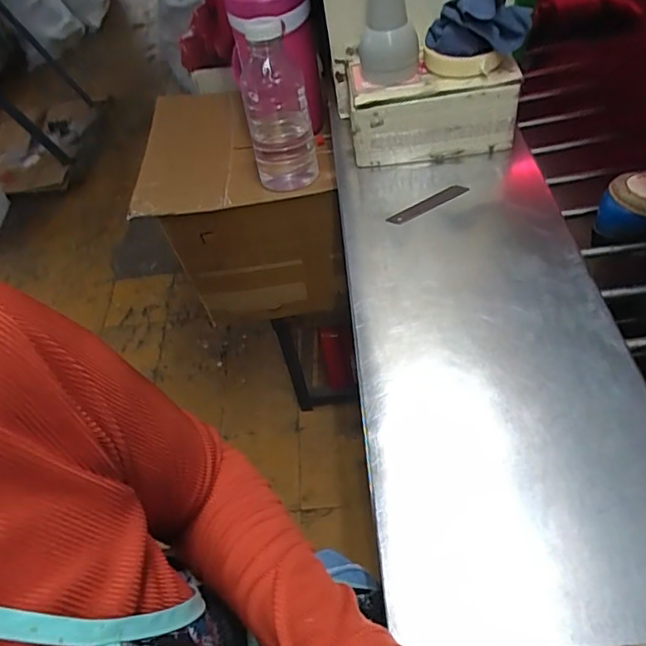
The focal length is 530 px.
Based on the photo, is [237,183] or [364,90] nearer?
[364,90]

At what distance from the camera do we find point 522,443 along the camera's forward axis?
424 mm

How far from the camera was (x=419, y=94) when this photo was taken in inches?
23.88

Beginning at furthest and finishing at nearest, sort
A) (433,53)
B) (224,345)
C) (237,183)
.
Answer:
(224,345) → (237,183) → (433,53)

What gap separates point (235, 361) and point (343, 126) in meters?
0.918

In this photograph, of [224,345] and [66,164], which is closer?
[224,345]

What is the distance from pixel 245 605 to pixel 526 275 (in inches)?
15.61

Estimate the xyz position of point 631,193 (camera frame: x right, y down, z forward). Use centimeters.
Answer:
(31.8, -13.3, 54.5)

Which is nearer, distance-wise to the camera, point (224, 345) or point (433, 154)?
point (433, 154)

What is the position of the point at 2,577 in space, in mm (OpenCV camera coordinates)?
(-103, 82, 170)

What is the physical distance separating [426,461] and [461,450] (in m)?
0.030

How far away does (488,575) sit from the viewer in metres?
0.370

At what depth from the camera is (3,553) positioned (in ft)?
0.565

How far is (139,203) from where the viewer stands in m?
0.813

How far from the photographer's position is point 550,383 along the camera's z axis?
0.454 m

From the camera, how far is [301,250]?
0.892m

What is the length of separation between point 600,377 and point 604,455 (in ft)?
0.233

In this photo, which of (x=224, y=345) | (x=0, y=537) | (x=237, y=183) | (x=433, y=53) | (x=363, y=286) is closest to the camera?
(x=0, y=537)

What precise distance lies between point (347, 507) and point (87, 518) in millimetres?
1062

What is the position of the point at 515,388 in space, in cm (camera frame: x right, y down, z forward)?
(16.6, 5.6, 45.6)

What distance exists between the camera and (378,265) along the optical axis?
1.868ft

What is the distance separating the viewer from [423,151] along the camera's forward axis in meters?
0.658

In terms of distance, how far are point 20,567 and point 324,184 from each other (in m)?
0.695
